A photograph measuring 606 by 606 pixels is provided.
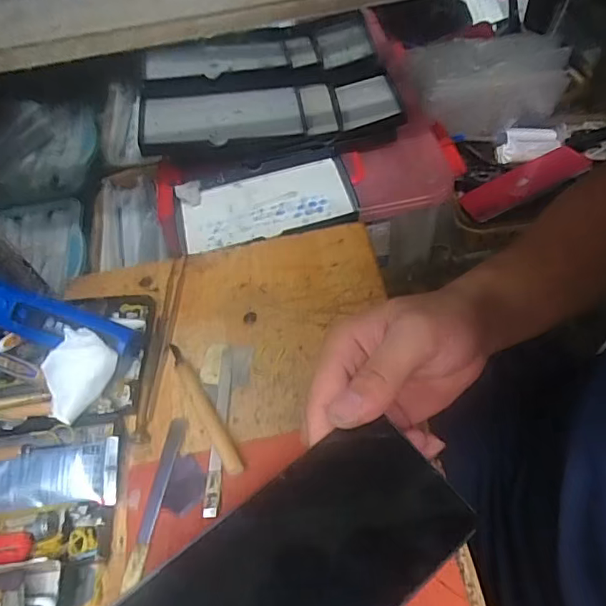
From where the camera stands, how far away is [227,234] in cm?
51.4

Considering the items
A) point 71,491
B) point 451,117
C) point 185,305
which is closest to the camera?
point 71,491

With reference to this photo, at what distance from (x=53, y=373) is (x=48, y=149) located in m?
0.47

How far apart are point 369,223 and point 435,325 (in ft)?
0.98

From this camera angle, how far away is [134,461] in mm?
368

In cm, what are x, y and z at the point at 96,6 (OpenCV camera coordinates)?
(-11.6, -16.8, 29.3)

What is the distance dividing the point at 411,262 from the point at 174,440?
0.37 m

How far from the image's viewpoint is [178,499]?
346 millimetres

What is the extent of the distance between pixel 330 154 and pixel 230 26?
0.24 m

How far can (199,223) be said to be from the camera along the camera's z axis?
1.724 ft

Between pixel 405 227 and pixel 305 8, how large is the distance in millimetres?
309

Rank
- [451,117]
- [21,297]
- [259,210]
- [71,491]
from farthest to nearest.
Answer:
[451,117]
[259,210]
[21,297]
[71,491]

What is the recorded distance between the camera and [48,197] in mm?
686

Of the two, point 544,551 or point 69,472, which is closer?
point 69,472

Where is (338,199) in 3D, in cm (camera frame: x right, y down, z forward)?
(3.7, -10.5, 51.2)

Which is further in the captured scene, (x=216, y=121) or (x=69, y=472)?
(x=216, y=121)

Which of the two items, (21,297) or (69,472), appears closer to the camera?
(69,472)

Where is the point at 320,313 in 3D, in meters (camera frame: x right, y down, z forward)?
(0.016, 0.009, 0.421)

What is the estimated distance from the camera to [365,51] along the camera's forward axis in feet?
1.94

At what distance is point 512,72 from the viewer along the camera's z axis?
58.4 centimetres

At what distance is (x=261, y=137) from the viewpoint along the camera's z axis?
1.753ft

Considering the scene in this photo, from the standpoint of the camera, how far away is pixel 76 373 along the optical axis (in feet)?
1.19

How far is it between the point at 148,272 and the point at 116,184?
255 millimetres
